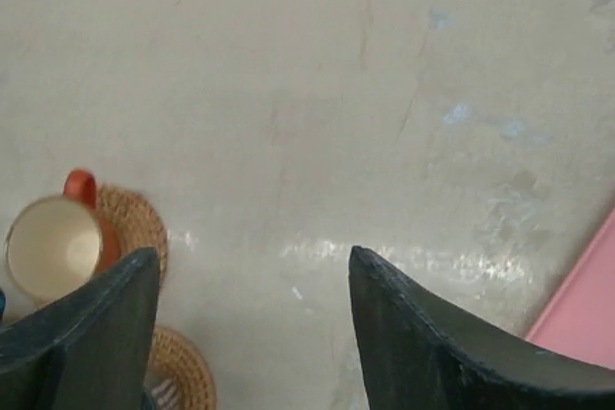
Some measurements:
(1) To spot the orange-tan ceramic cup @ (60, 241) near the beginning of an edge-to-edge sweep of the photo, should the sweep begin at the left or right edge?
Solution: left
(2) After spinning the image a full circle, would the orange-tan ceramic cup @ (60, 241) lie right or left of centre?
Solution: left
